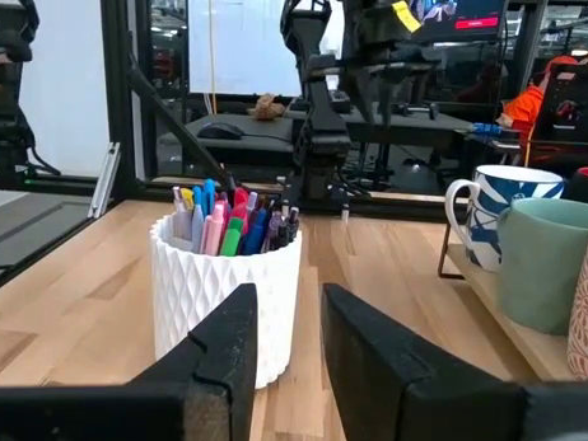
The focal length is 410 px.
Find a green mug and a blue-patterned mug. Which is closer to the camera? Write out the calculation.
Green mug: at (546, 224), depth: about 32.8 cm
Blue-patterned mug: at (504, 183), depth: about 42.1 cm
Depths: 32.8 < 42.1
Closer: green mug
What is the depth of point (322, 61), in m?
0.543
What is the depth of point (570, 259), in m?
0.321
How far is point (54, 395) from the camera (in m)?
0.035
